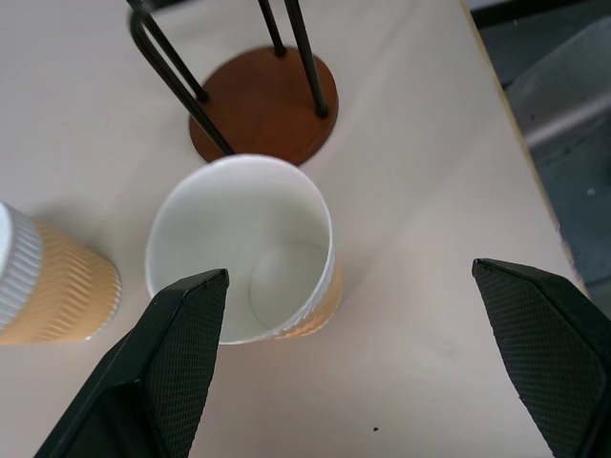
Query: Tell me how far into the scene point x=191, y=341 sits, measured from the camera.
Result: Approximately 7.6 cm
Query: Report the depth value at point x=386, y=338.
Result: Approximately 20.0 cm
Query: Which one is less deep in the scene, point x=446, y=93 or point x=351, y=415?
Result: Point x=351, y=415
